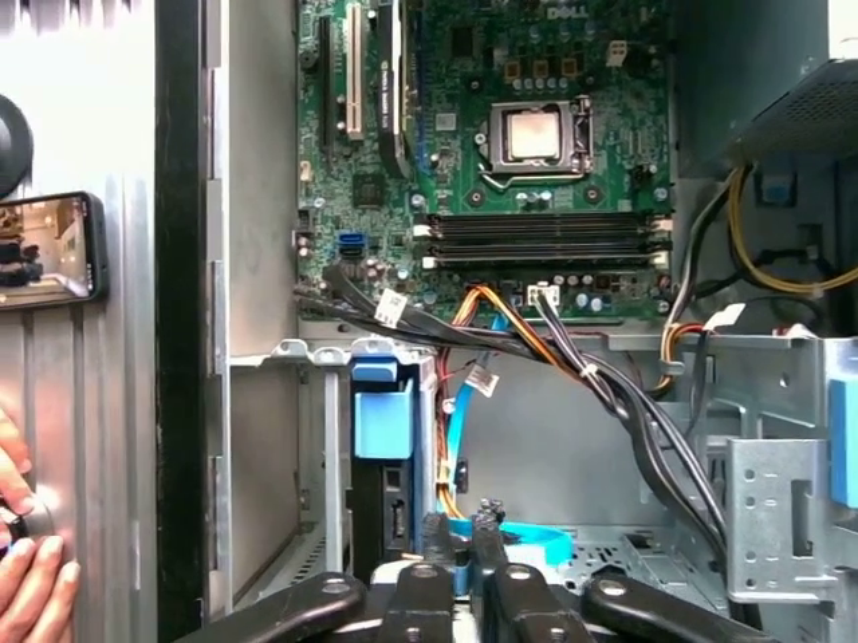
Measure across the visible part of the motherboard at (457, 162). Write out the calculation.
Real span ≈ 24.1 cm
Opposite edges: (300, 162), (669, 162)
Span in pixels = 669 - 300 = 369 px
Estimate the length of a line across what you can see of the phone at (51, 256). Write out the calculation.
Real span ≈ 7.9 cm
Opposite edges: (47, 195), (55, 305)
Span in pixels = √((55 - 47)² + (305 - 195)²) = 110 px
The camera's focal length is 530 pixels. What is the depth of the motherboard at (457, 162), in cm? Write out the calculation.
Distance = focal length · real span / span in pixels = 530 · 24.1 / 369 = 34.6 cm
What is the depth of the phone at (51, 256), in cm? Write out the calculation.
Distance = focal length · real span / span in pixels = 530 · 7.9 / 110 = 38.1 cm
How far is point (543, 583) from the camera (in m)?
0.106
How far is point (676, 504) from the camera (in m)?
0.234
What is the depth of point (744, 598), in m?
0.195
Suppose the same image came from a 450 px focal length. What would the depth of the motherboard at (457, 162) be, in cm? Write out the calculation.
Distance = focal length · real span / span in pixels = 450 · 24.1 / 369 = 29.4 cm
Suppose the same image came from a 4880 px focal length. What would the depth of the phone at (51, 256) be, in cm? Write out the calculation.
Distance = focal length · real span / span in pixels = 4880 · 7.9 / 110 = 350.5 cm
